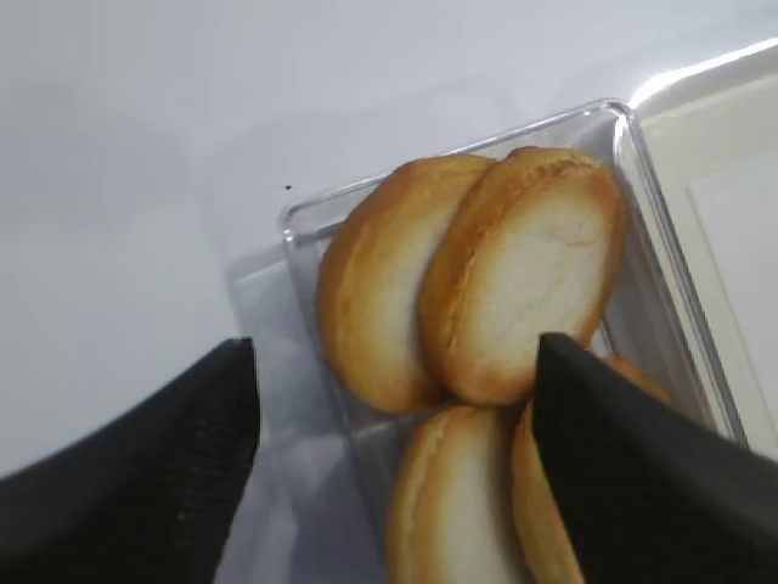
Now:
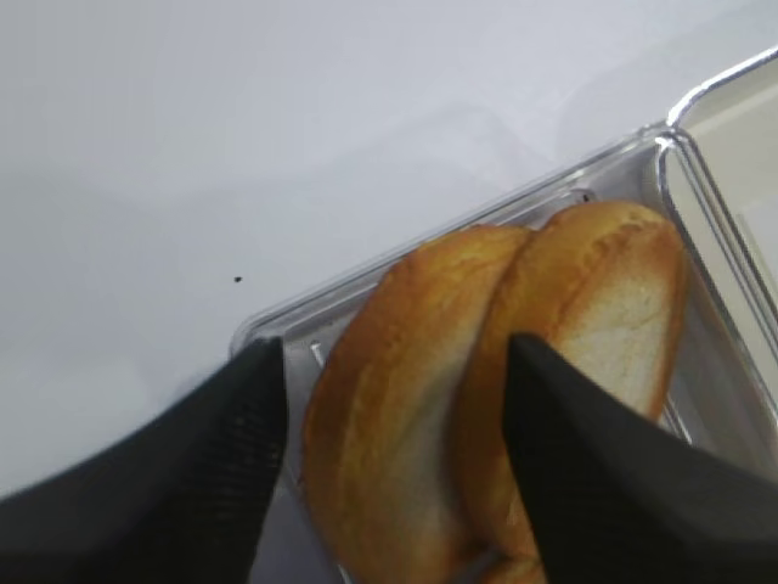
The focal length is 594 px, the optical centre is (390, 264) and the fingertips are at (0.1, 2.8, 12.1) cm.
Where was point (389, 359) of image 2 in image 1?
[382, 220]
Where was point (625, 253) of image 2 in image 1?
[559, 179]
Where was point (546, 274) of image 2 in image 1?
[500, 185]
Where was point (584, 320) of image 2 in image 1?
[522, 221]
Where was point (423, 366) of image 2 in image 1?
[406, 233]
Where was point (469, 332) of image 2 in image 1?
[443, 219]
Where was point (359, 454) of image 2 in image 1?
[354, 280]
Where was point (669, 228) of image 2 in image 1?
[605, 173]
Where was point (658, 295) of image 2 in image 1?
[592, 224]
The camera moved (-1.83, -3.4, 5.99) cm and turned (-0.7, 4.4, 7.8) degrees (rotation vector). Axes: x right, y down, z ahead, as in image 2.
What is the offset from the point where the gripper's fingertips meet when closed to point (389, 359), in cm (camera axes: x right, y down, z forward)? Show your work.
Match in image 1: (382, 220)
Lens distortion: small
Corrected for the turn = (382, 220) rotated by (0.7, -4.4, -7.8) degrees = (330, 217)
Parallax in y = 217 - 359 = -142 px
Pixels from centre = 217 - 264 = -47 px
Depth = (focal length * move down - pixels from centre * move ahead) / parallax = (594 * (-3.4) - (-47) * 5.99) / (-142) = (-2019.6 - (-281.53)) / (-142) = -1738.07 / (-142) = 12.2 cm
Right of the camera = (x - centre x) * depth / focal length = (389 - 390) * 12.2 / 594 = 0.0 cm
Down from the camera = (y - centre y) * depth / focal length = (359 - 264) * 12.2 / 594 = 2.0 cm
Offset = (right, down, depth) - fingertips = (0.0, 2.0, 12.2) - (0.1, 2.8, 12.1) = (-0.1, -0.8, 0.1) cm
Is that point where the fingertips would close? yes
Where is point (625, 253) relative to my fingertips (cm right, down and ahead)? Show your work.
Match in image 1: (559, 179)
Lens distortion: small
Corrected for the turn = (559, 179) rotated by (0.7, -4.4, -7.8) degrees = (498, 154)
Parallax in x = 498 - 625 = -127 px
Pixels from centre = 498 - 390 = 108 px
Depth = (focal length * move right - pixels from centre * move ahead) / parallax = (594 * (-1.83) - 108 * 5.99) / (-127) = (-1087.02 - 646.92) / (-127) = -1733.94 / (-127) = 13.7 cm
Right of the camera = (x - centre x) * depth / focal length = (625 - 390) * 13.7 / 594 = 5.4 cm
Down from the camera = (y - centre y) * depth / focal length = (253 - 264) * 13.7 / 594 = -0.3 cm
Offset = (right, down, depth) - fingertips = (5.4, -0.3, 13.7) - (0.1, 2.8, 12.1) = (5.3, -3.1, 1.6) cm
Is that point where the fingertips would close? no
